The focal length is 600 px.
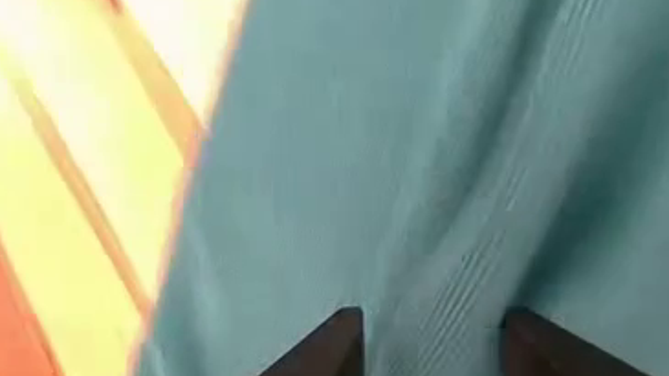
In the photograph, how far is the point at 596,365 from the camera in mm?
75

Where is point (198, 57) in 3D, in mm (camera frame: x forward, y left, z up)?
(202, 44, 42)

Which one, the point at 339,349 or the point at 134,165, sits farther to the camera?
the point at 134,165

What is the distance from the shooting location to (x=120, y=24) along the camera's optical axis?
0.222 m

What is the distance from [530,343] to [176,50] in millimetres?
162

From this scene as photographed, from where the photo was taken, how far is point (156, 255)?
20.0 centimetres

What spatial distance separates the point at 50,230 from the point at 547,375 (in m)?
0.197

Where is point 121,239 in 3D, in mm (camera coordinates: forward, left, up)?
(208, 72, -18)

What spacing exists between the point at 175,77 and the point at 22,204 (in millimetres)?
81

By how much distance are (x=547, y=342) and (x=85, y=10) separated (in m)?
0.210

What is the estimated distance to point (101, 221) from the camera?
213mm

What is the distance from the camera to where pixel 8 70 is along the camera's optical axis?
0.247 metres

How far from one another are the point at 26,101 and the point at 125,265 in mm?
82

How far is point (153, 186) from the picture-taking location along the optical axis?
0.671ft

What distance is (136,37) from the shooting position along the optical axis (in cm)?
21.7

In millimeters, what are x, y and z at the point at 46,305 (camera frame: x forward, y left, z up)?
(220, 103, -43)

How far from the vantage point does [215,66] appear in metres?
0.199

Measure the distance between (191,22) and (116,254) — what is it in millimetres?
82

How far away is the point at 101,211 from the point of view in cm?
21.4
